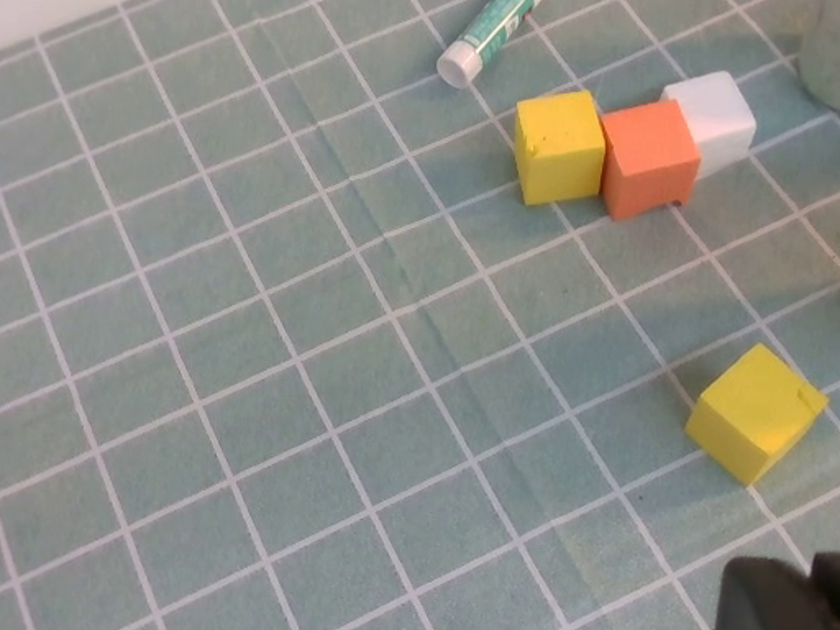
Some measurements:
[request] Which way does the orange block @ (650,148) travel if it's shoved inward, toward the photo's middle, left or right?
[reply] Left
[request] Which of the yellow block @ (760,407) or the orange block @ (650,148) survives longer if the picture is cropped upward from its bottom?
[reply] The orange block
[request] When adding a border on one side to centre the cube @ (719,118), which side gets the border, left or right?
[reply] Right
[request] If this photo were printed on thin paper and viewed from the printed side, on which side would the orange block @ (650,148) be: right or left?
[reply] Right
